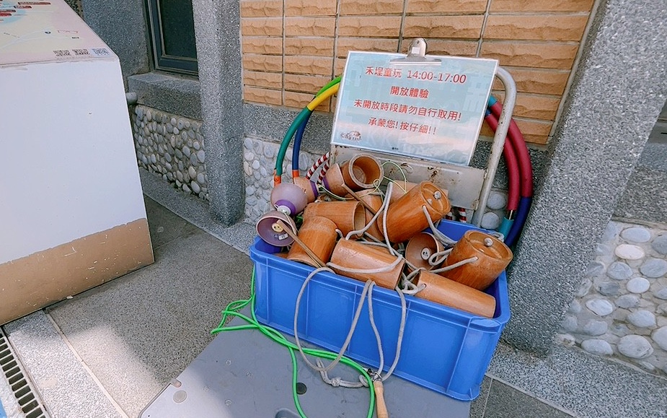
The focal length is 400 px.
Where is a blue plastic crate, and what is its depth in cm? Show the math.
Position in the image: (427, 323)
Edge pixels: (257, 286), (492, 353)
Size in the image = √((492 - 257)² + (353 - 286)²) = 244 px
Real size ≈ 51.7 cm
Distance from the camera = focal length × real size / size in the image = 400 × 51.7 / 244 = 84.8 cm
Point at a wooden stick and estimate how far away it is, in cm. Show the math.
Position in the image: (301, 243)
Edge pixels: (276, 219), (324, 266)
Size in the image = √((324 - 276)² + (266 - 219)²) = 67 px
Real size ≈ 14.8 cm
Distance from the camera = focal length × real size / size in the image = 400 × 14.8 / 67 = 88.4 cm
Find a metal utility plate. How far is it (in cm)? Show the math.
Position in the image: (429, 171)
Edge pixels: (331, 148), (481, 188)
Size in the image = √((481 - 331)² + (188 - 148)²) = 155 px
Real size ≈ 43.5 cm
Distance from the camera = focal length × real size / size in the image = 400 × 43.5 / 155 = 112.3 cm
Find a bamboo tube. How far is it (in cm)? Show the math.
Position in the image: (455, 294)
Edge pixels: (417, 281), (495, 309)
Size in the image = √((495 - 417)² + (309 - 281)²) = 83 px
Real size ≈ 16.9 cm
Distance from the camera = focal length × real size / size in the image = 400 × 16.9 / 83 = 81.4 cm
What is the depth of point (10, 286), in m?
1.238
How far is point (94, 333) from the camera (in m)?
1.257
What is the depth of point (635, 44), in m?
0.875
